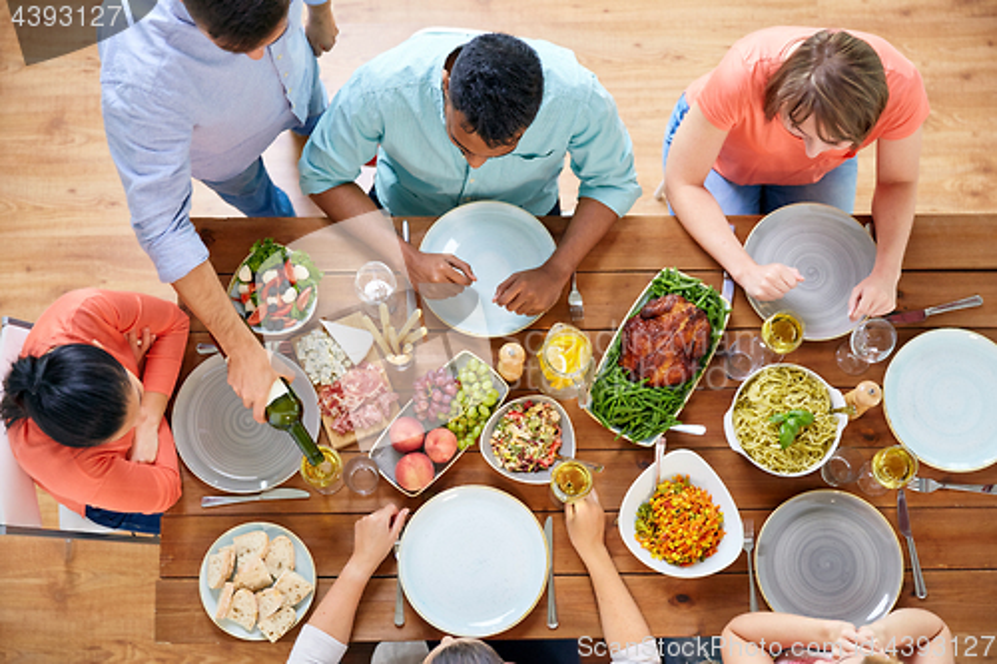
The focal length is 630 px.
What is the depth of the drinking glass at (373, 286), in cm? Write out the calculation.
Opposite edges: (375, 260), (375, 310)
Actual size ~ 13.8 cm
Apparent size = 310 - 260 = 50 px
Distance = focal length * actual size / apparent size = 630 * 13.8 / 50 = 173.9 cm
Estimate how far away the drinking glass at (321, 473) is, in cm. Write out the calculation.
Opposite edges: (321, 445), (321, 494)
Actual size ~ 12.5 cm
Apparent size = 494 - 445 = 49 px
Distance = focal length * actual size / apparent size = 630 * 12.5 / 49 = 160.7 cm
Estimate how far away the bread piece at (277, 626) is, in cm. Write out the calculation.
Opposite edges: (262, 633), (295, 611)
Actual size ~ 9.8 cm
Apparent size = sqrt((295 - 262)**2 + (633 - 611)**2) = 40 px
Distance = focal length * actual size / apparent size = 630 * 9.8 / 40 = 154.3 cm
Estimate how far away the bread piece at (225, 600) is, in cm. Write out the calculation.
Opposite edges: (229, 582), (220, 620)
Actual size ~ 9.6 cm
Apparent size = sqrt((229 - 220)**2 + (620 - 582)**2) = 39 px
Distance = focal length * actual size / apparent size = 630 * 9.6 / 39 = 155.1 cm
